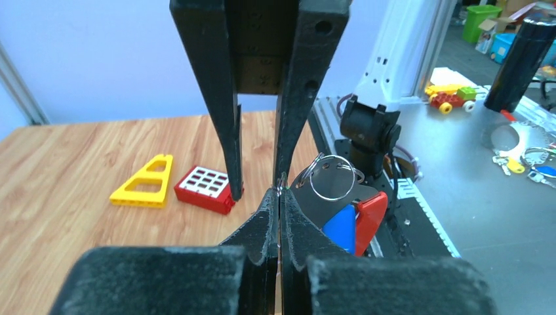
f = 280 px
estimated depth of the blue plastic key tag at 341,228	0.162m
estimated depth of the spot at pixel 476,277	0.033m
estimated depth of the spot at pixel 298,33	0.124m
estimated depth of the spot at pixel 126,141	0.632m
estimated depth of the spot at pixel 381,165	0.510m
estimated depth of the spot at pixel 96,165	0.569m
